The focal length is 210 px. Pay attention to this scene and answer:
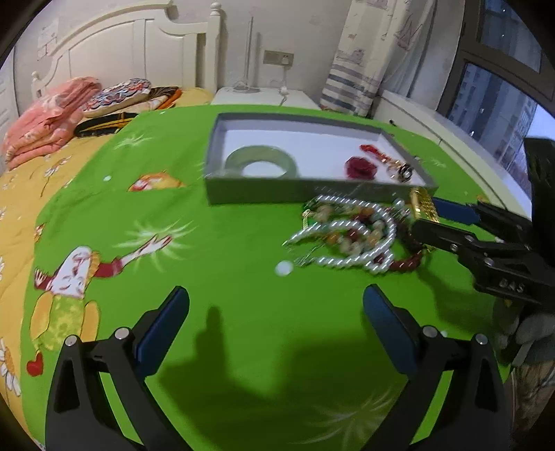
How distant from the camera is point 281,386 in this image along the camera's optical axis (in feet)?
0.353

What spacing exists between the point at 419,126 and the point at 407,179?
49.7cm

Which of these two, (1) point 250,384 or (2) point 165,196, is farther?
(2) point 165,196

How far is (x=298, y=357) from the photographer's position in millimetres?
122

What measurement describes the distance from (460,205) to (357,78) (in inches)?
38.83

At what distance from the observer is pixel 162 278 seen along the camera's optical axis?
0.144m

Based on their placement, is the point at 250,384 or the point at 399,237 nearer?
the point at 250,384

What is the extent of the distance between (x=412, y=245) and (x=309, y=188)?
0.393 ft

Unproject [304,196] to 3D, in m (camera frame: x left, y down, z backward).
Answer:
(-0.027, -0.031, -0.207)

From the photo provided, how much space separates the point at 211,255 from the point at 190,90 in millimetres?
1179

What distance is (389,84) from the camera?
682 mm

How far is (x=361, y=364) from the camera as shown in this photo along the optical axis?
119 millimetres

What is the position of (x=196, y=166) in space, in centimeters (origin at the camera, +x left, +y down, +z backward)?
(9.7, -7.5, -23.7)

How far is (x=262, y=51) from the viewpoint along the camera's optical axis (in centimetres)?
92.3

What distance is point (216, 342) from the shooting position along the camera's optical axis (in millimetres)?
122

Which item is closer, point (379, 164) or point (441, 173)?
point (379, 164)

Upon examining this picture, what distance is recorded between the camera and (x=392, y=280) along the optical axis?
6.55 inches
